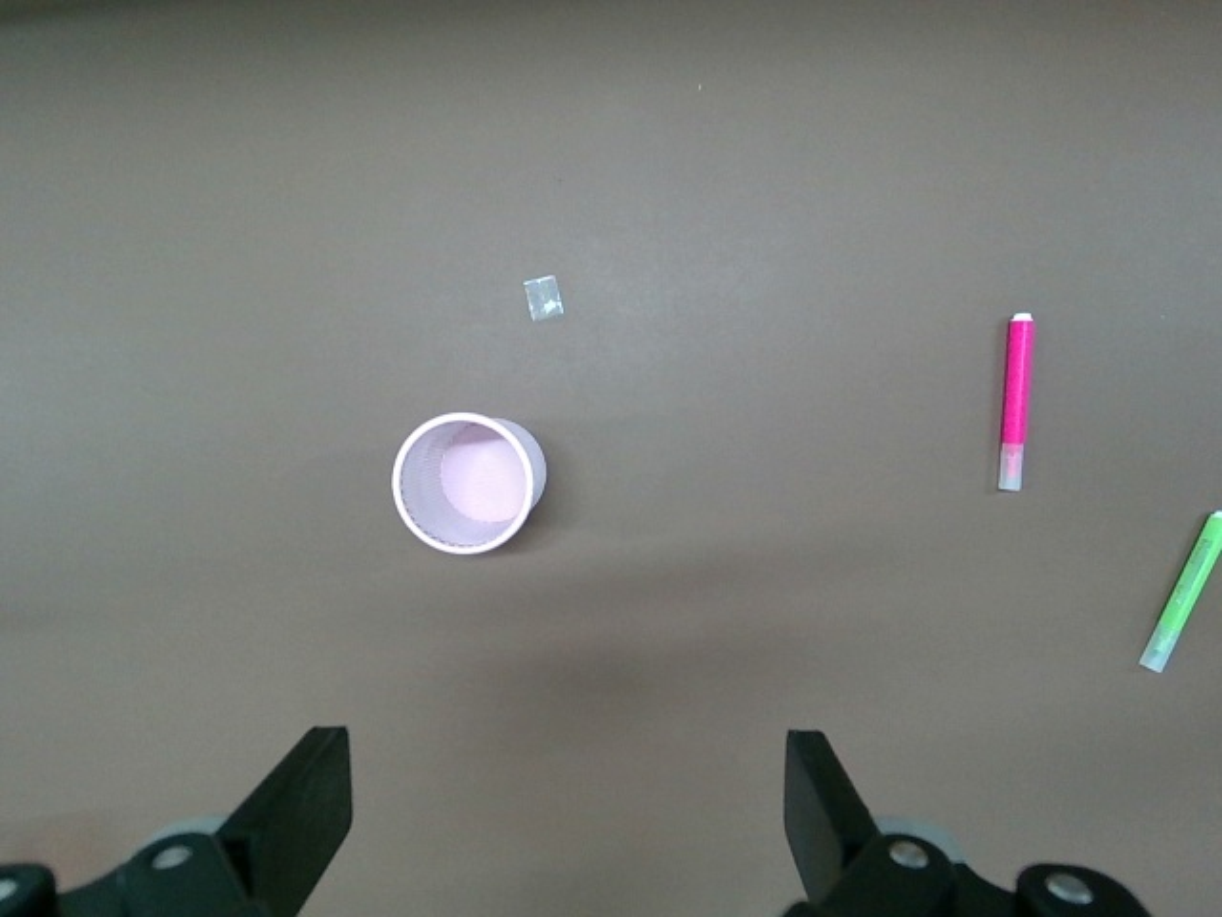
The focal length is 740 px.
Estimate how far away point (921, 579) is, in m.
0.561
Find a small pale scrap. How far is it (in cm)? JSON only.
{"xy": [545, 304], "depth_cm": 54.4}
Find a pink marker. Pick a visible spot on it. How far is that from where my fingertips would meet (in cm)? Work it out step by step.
Where the fingertips would meet: at (570, 746), depth: about 16.4 cm
Pink marker: at (1020, 348), depth: about 53.5 cm
Forward = object depth - fingertip depth = 53.5 - 16.4 = 37.1 cm
Right of the fingertips: about 30.4 cm
Down from the fingertips: about -14.8 cm
Straight-line distance = sqrt(forward^2 + right^2 + down^2) = sqrt(37.1^2 + 30.4^2 + (-14.8)^2) = 50.2 cm
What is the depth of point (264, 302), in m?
0.547
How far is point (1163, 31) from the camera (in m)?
0.516
